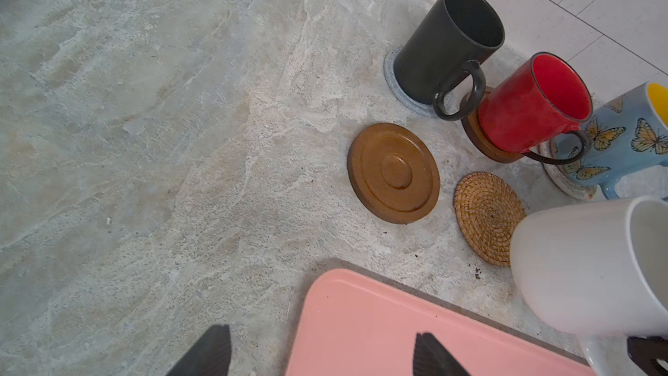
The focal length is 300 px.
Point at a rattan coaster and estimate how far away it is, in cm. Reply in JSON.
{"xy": [489, 208], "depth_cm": 36.2}
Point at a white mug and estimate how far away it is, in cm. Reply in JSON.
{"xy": [614, 271], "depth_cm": 19.6}
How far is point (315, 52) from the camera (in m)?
0.373
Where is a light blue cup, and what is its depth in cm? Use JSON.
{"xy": [644, 131], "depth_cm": 33.9}
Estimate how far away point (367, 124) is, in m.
0.357
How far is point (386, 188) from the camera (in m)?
0.321
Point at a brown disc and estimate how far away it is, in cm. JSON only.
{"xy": [393, 174], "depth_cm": 33.4}
